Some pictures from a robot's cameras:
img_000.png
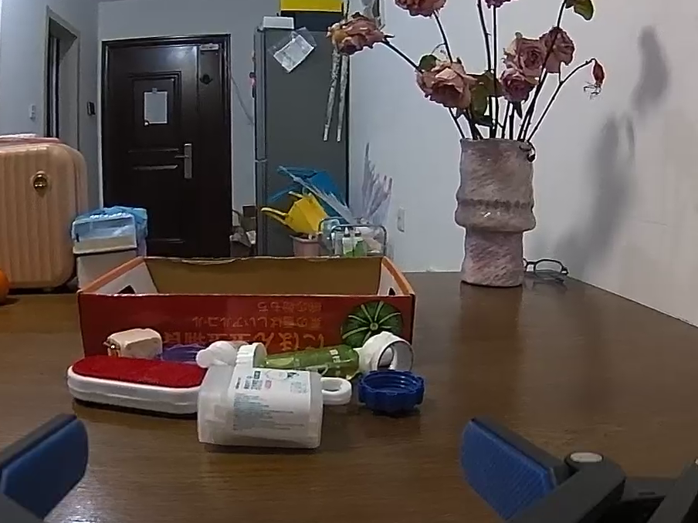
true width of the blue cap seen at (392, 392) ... 53 mm
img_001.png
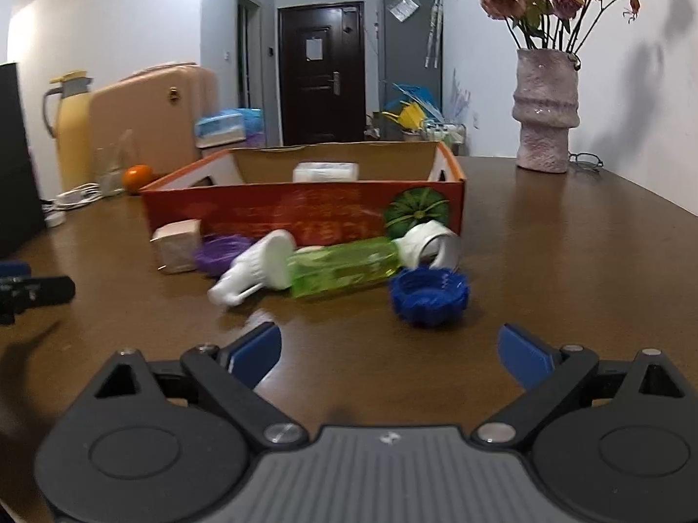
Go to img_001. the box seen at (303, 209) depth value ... 313 mm
